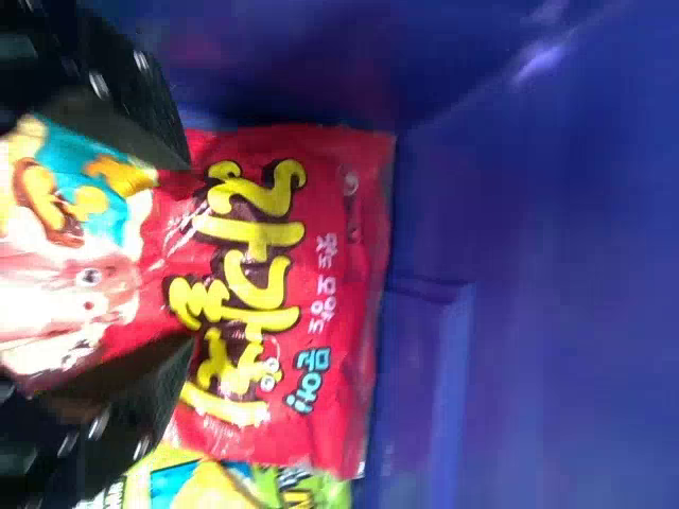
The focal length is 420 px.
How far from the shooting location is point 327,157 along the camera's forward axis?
0.203 meters

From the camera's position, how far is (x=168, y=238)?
17.1cm

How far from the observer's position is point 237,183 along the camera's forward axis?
0.583ft

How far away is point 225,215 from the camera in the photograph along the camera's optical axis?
0.574 ft

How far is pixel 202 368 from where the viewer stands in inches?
7.02

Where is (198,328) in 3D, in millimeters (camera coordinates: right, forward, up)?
(-62, 178, -33)

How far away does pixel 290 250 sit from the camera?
0.612 ft

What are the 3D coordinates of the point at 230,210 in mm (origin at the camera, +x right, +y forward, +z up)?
(-48, 176, 17)

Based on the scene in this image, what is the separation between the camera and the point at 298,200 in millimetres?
189

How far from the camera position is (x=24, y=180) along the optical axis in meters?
0.151

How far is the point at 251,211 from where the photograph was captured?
179 mm
